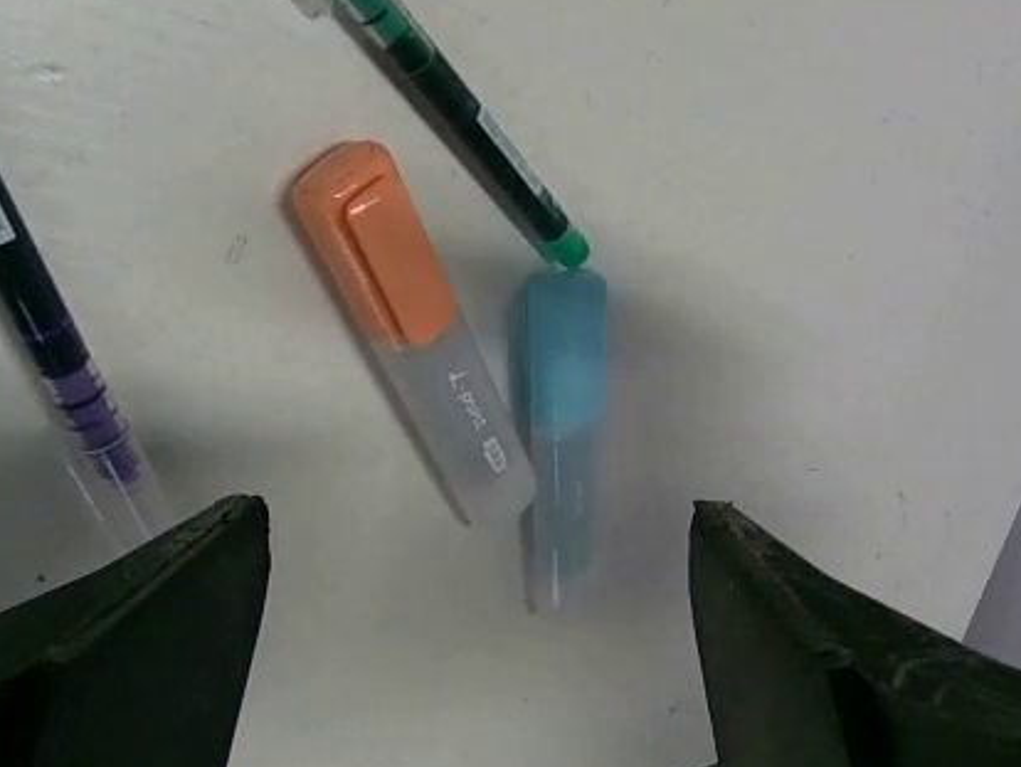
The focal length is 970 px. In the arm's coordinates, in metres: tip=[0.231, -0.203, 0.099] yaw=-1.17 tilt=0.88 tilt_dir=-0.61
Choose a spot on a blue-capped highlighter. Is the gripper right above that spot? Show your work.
Blue-capped highlighter: at (558, 430)
Where the gripper would land: (200, 365)
Gap right in the image: about 0.094 m
Gap up in the image: about -0.044 m
Image right, in the arm's axes = (cos(yaw), sin(yaw)) = (cos(-1.17), sin(-1.17)) = (0.390, -0.921)
Image up, in the arm's axes = (-sin(yaw), cos(yaw)) = (0.921, 0.390)
Move = gap right * image right + gap up * image up = 0.094 * (0.390, -0.921) + (-0.044) * (0.921, 0.390) = (-0.004, -0.104) m
Target = tip + move = (0.231, -0.203) + (-0.004, -0.104) = (0.227, -0.307) m
Distance to move = sqrt((-0.004)^2 + (-0.104)^2) = 0.104 m
Lined up (within 0.02 m)? 0.104 >= 0.02, so no
